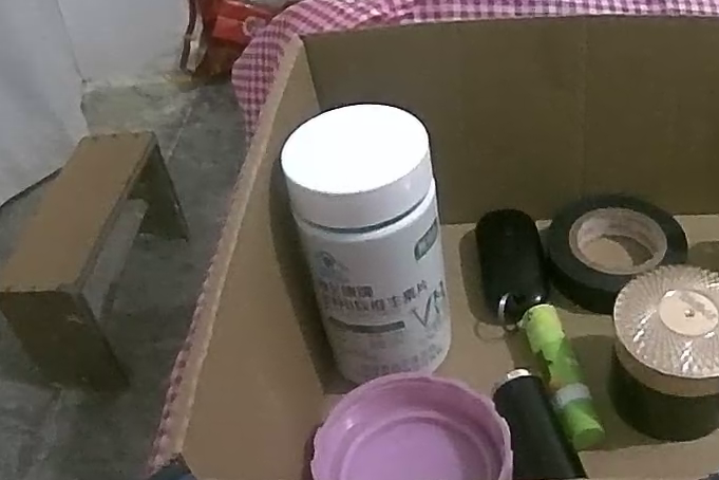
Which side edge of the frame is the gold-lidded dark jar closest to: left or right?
Right.

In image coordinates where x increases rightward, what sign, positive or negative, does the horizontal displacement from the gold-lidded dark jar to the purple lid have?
Negative.

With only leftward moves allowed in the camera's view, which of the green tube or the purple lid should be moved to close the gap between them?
The green tube.

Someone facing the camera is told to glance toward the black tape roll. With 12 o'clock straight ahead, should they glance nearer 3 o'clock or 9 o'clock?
9 o'clock.

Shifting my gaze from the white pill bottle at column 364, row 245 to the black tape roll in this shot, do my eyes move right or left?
Right.

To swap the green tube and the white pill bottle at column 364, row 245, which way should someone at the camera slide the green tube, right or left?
Left.

